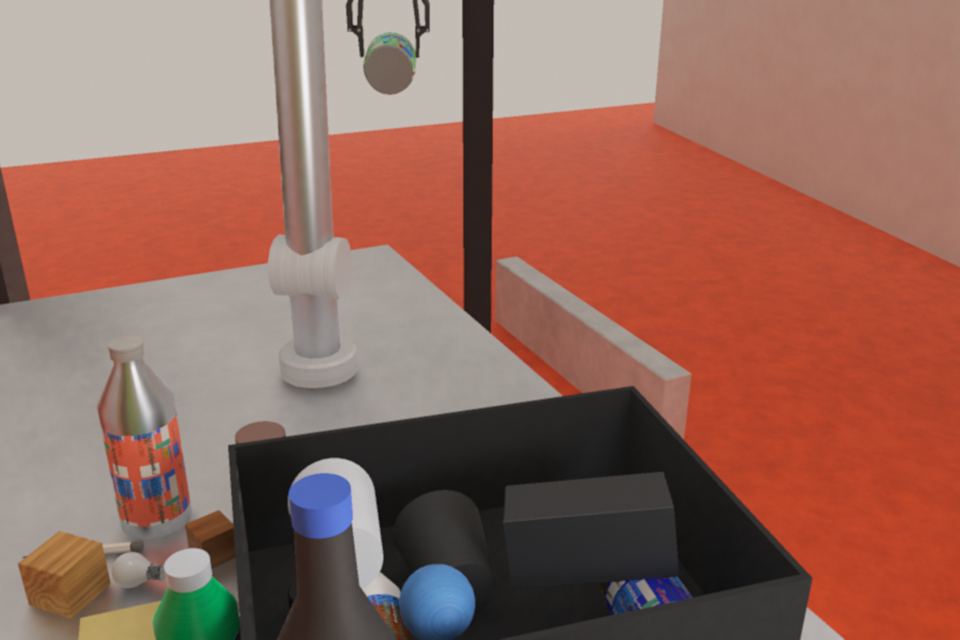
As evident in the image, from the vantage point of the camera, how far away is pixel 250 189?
417.4 centimetres

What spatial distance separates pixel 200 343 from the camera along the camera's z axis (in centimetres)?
126.4

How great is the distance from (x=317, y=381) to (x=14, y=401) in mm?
376

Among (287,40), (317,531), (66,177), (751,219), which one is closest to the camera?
(317,531)

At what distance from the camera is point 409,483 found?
0.87m

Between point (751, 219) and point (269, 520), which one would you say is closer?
point (269, 520)

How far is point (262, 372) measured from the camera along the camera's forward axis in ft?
3.89

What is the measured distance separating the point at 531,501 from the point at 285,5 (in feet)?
2.02

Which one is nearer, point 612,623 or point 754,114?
point 612,623

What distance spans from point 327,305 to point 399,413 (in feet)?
0.55

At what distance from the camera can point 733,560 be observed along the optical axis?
2.432 ft

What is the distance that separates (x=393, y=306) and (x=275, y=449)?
0.59m

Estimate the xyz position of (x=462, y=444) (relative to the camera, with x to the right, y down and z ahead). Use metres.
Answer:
(-0.017, 0.121, 0.869)

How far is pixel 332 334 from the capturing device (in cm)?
114.6

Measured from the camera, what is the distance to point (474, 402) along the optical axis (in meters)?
1.11

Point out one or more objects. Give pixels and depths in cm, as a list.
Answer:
- ball [436,603]: 64.1 cm
- box [590,531]: 70.5 cm

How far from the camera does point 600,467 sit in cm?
93.1

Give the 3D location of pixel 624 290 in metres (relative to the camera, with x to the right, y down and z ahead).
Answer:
(0.498, -0.102, 3.074)
